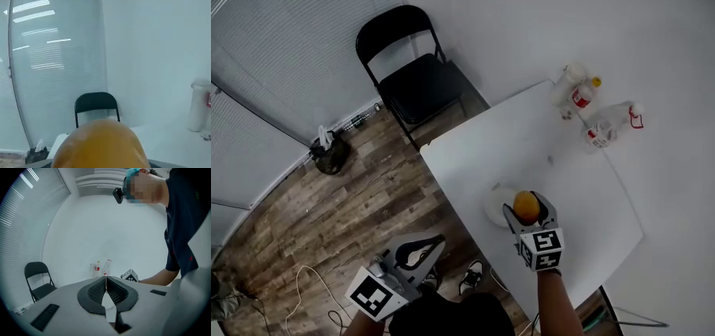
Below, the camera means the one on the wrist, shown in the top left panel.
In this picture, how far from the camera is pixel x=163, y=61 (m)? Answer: ~0.610 m
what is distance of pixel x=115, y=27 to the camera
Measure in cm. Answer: ~120.3 cm
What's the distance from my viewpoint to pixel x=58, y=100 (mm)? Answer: ~1196 mm
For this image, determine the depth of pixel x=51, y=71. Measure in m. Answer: ~1.165 m
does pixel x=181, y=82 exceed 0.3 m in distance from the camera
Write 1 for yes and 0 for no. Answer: 1
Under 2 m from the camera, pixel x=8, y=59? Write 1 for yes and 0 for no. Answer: 1
